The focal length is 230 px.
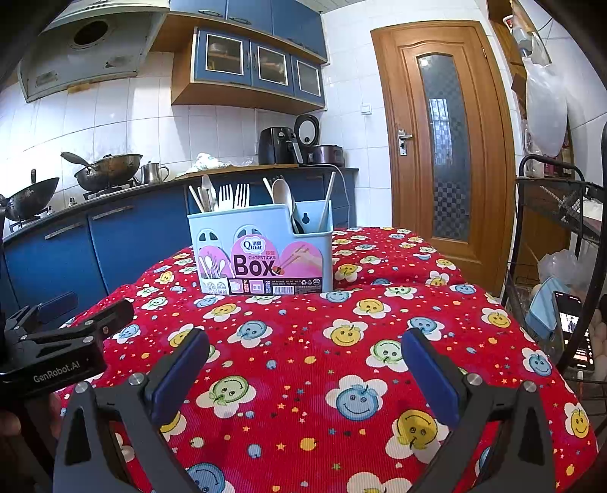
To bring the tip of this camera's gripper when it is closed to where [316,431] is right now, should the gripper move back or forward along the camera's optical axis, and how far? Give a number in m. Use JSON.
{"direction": "back", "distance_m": 0.021}

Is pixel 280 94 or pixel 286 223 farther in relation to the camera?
pixel 280 94

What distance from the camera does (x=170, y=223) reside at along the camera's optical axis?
0.721 m

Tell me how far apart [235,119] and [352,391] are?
165.5cm

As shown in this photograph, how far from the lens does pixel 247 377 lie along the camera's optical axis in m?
0.153

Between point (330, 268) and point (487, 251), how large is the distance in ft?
4.693

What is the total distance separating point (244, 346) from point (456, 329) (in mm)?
193

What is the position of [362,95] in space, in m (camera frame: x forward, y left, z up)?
(1.324, -0.420, 1.211)

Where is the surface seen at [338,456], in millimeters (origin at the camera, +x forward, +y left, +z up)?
(91, -18, -102)

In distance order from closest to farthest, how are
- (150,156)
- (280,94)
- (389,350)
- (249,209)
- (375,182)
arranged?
(389,350)
(249,209)
(150,156)
(280,94)
(375,182)

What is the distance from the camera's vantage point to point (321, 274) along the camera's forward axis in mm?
279

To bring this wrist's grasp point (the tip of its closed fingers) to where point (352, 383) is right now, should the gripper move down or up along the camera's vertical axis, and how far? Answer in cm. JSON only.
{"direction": "down", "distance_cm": 4.5}

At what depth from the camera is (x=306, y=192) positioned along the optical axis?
1.244 m

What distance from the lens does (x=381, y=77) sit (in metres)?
1.165

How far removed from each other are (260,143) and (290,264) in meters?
1.335

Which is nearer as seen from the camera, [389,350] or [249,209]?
[389,350]

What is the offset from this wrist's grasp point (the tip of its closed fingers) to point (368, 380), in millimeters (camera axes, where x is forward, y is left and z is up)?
(11, -42, -44)

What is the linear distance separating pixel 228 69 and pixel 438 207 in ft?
4.932

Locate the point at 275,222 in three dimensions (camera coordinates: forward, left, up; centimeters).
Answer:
(26.2, 3.3, 4.7)

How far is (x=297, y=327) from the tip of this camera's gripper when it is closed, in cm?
8.5

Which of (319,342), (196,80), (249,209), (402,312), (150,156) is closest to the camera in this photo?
(319,342)

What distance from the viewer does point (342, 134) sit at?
5.057 ft

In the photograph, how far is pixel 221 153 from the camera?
130.4cm

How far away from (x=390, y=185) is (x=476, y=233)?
66.7cm

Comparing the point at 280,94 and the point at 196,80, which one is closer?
the point at 196,80

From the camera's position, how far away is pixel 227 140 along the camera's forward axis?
1.308 metres

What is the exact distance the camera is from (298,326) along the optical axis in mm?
214
